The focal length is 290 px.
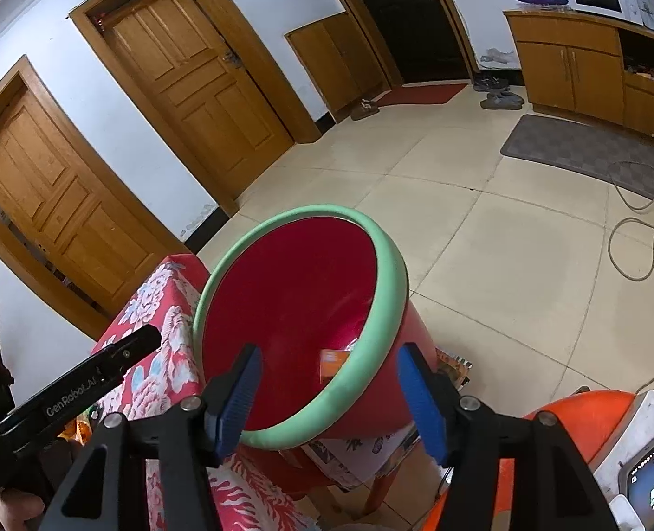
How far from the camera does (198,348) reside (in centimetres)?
27.9

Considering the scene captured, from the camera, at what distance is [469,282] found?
2.435ft

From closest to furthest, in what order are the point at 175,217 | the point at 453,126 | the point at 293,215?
the point at 293,215 → the point at 453,126 → the point at 175,217

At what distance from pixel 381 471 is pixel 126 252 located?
6.900ft

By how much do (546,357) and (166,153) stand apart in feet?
6.69

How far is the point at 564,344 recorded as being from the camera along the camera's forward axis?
1.594ft

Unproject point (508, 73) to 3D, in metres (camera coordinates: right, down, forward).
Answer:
(1.272, -1.376, 1.366)

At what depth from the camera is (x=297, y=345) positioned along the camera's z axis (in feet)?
1.37

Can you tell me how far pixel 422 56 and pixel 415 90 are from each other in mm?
354

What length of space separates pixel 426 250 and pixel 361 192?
0.53 m

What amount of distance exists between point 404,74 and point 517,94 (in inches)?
51.23

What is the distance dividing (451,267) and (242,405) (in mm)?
827

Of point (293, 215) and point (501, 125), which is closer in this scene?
point (293, 215)

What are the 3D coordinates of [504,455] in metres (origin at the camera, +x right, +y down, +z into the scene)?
(0.054, 0.057, 0.059)

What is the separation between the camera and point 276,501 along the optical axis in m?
0.15

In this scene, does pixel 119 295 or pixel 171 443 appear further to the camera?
pixel 119 295

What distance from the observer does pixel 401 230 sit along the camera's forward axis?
1016 mm

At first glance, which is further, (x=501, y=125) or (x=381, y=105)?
(x=381, y=105)

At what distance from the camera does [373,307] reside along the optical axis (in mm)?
177

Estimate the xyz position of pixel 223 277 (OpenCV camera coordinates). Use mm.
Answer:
(-127, 14, 333)

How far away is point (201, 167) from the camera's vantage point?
1.67 metres

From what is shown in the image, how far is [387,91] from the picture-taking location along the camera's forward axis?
2.27m

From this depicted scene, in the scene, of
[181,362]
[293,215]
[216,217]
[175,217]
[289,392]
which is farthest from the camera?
[216,217]
